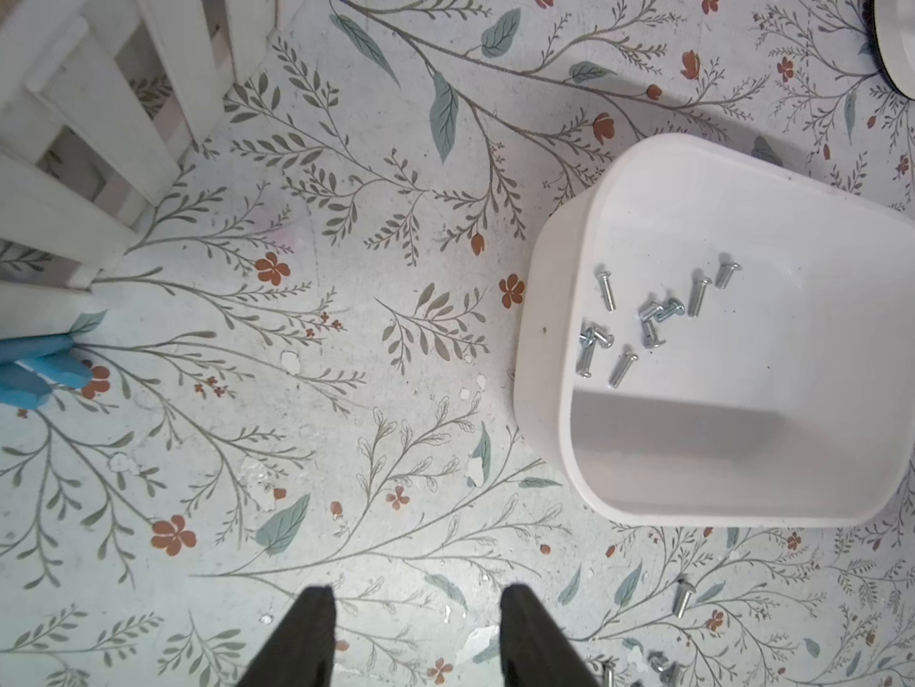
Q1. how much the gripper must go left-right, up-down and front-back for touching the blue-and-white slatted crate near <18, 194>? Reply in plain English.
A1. 3.9 inches to the left, 3.1 inches up and 1.8 inches forward from the fingertips.

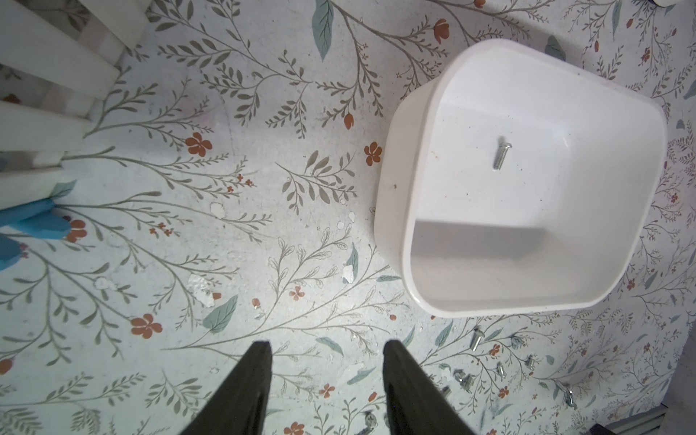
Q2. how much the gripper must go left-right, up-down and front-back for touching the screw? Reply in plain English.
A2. 6.0 inches to the right, 1.3 inches up and 6.2 inches forward from the fingertips.

